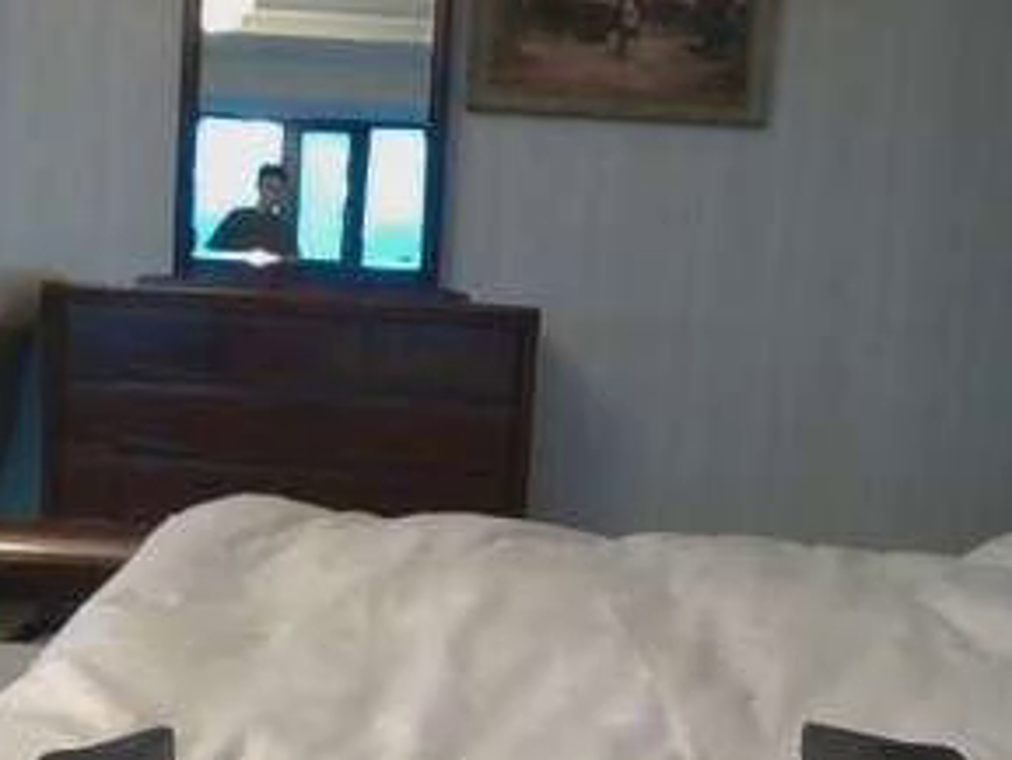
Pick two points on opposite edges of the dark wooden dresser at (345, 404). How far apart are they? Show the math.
Physical span ≈ 113.2 cm
Opposite edges: (43, 404), (530, 404)
Apparent span = 530 − 43 = 487 px
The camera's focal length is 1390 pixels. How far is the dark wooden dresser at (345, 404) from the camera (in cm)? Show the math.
Distance from the camera = focal length × physical span ÷ apparent span = 1390 × 113.2 ÷ 487 = 323.1 cm
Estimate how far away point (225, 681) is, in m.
0.994
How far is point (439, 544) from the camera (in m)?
1.528
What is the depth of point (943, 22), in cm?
365.9
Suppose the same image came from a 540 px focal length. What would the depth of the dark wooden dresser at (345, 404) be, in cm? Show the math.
Distance from the camera = focal length × physical span ÷ apparent span = 540 × 113.2 ÷ 487 = 125.5 cm
